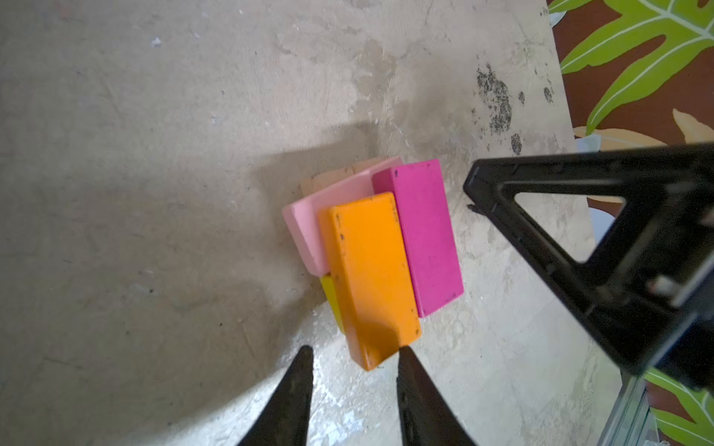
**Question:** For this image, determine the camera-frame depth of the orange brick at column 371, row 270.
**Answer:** It's 3.7 in away.

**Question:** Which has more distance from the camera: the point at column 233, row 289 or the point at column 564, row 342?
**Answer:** My answer is the point at column 564, row 342.

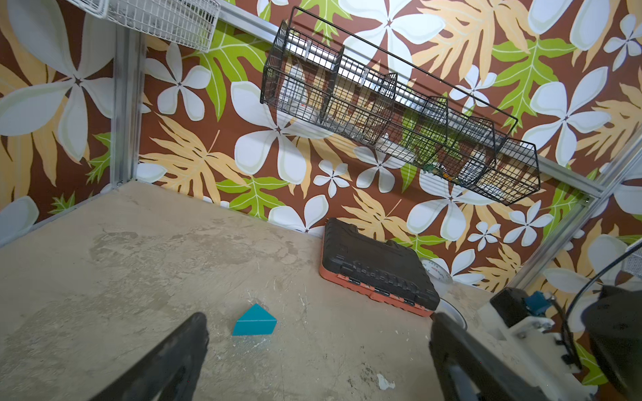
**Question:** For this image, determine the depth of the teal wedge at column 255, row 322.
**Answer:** It's 12.6 in away.

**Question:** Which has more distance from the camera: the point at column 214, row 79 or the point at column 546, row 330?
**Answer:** My answer is the point at column 214, row 79.

